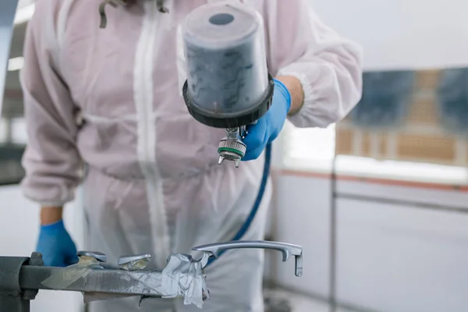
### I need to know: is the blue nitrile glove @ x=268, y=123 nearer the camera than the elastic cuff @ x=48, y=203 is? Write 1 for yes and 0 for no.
1

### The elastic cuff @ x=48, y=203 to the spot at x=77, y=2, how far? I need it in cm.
roughly 44.7 cm

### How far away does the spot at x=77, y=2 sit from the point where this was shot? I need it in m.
It's 1.320 m away.

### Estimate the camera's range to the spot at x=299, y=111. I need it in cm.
Close to 125.6 cm.

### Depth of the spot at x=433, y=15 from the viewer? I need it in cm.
Maybe 188.7 cm.

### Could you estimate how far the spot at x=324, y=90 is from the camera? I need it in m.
The spot at x=324, y=90 sits about 1.244 m away.

